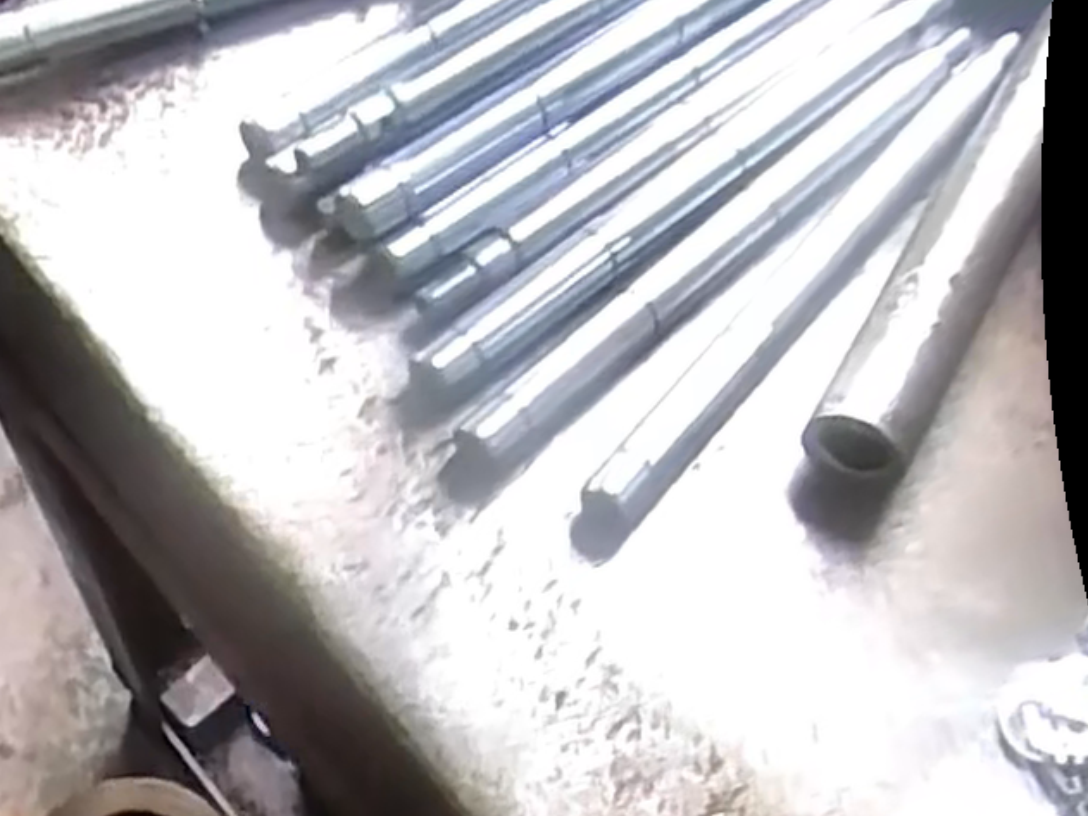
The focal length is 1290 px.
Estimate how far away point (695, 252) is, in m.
0.266
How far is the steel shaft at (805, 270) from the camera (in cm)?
26.9
